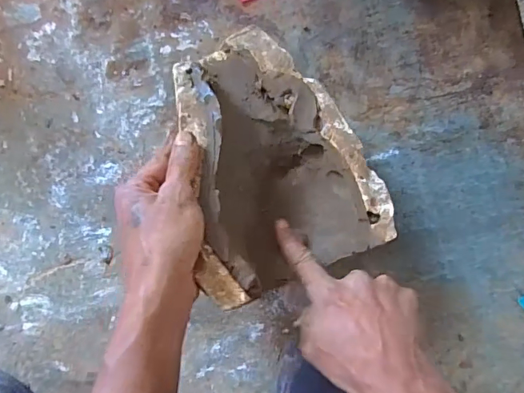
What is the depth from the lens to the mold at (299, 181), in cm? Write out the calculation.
Opposite edges: (233, 33), (333, 263)
Real span across the view ≈ 22.4 cm
Span in the image = √((333 − 233)² + (263 − 33)²) = 251 px
Focal length ≈ 450 px
Depth = focal length × real span ÷ span in the image = 450 × 22.4 ÷ 251 = 40.2 cm
